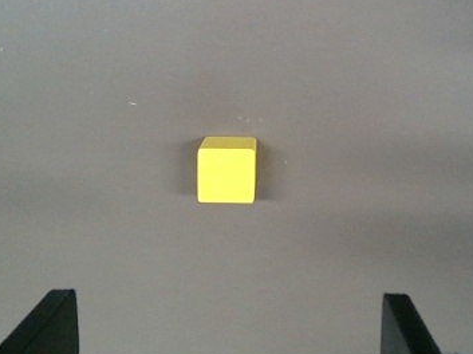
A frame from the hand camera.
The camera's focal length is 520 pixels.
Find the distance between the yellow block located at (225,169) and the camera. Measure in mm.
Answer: 448 mm.
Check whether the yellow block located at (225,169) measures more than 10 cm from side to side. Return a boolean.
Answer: False
